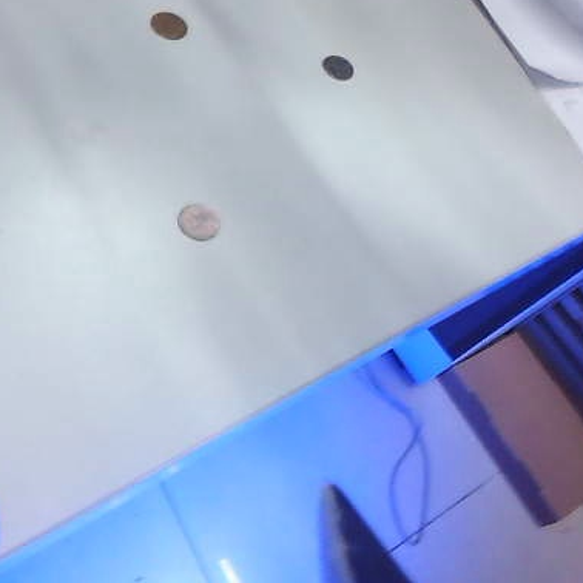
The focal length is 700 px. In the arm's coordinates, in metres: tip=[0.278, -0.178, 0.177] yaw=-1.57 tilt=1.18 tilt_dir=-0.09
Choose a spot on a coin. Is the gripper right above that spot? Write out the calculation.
Coin: at (165, 26)
Where the gripper would land: below the image
Error right in the image ~ 0.005 m
Error up in the image ~ 0.287 m
Image right, in the arm's axes = (cos(yaw), sin(yaw)) = (cos(-1.57), sin(-1.57)) = (0.001, -1.000)
Image up, in the arm's axes = (-sin(yaw), cos(yaw)) = (1.000, 0.001)
Move = error right * image right + error up * image up = 0.005 * (0.001, -1.000) + 0.287 * (1.000, 0.001) = (0.287, -0.005) m
Goal = tip + move = (0.278, -0.178) + (0.287, -0.005) = (0.565, -0.183) m
Distance to move = sqrt(0.287**2 + (-0.005)**2) = 0.287 m
Lined up (within 0.02 m)? 0.287 >= 0.02, so no
